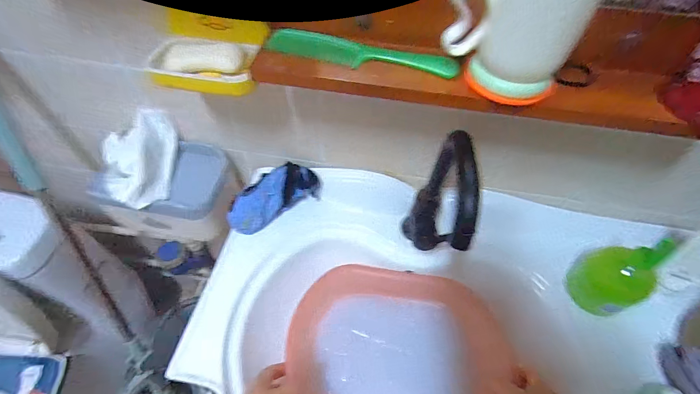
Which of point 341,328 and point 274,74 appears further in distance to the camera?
point 341,328

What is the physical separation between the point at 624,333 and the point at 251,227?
602mm

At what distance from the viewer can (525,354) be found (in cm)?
49.4

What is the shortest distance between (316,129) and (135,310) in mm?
774

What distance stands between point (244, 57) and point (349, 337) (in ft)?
1.476

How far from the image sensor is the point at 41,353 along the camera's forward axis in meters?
0.778

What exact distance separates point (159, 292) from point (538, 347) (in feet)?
3.207

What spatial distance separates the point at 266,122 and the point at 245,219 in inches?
6.47

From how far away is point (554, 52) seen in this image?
29.7cm

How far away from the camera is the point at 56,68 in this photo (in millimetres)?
525

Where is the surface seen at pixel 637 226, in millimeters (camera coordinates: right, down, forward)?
(494, 51, 573)

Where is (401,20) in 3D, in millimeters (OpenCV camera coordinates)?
(56, -190, 358)

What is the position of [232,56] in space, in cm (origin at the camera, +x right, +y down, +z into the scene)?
(-14.1, -16.9, 40.0)

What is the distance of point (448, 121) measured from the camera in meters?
0.582

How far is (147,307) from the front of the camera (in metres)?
0.950

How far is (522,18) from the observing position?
29.6cm

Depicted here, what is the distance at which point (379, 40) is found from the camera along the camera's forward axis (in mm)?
370

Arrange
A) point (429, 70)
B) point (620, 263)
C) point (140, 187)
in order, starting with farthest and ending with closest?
point (140, 187) → point (620, 263) → point (429, 70)

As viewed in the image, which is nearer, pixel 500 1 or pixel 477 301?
pixel 500 1

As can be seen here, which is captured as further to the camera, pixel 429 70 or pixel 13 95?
pixel 13 95

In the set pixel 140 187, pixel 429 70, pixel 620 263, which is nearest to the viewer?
pixel 429 70

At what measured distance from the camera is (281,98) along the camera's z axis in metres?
0.511
